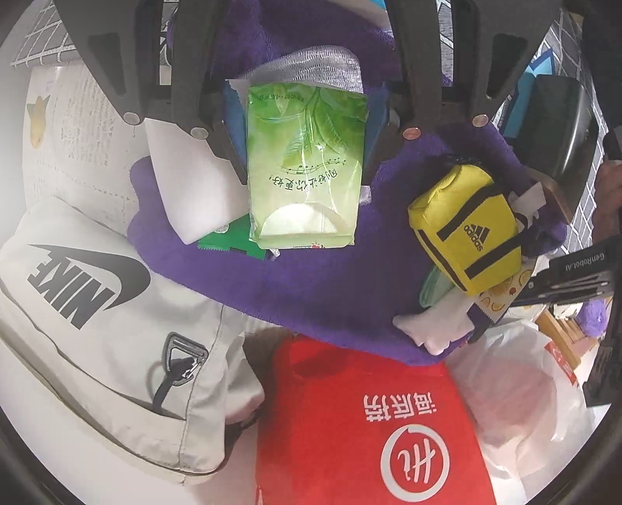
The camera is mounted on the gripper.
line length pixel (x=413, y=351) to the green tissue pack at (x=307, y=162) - 22.9 cm.
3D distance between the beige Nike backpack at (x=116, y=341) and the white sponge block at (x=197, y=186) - 12.6 cm.
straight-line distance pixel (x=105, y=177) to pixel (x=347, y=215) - 20.6 cm.
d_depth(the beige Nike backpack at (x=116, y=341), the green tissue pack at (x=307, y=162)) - 2.0 cm.
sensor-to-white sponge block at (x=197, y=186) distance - 10.7 cm.
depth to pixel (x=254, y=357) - 25.5 cm.
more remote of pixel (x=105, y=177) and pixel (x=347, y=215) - Pixel (x=105, y=177).
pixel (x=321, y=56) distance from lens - 10.7 cm.
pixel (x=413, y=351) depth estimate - 22.1 cm.
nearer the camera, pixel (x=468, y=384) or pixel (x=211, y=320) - Pixel (x=211, y=320).
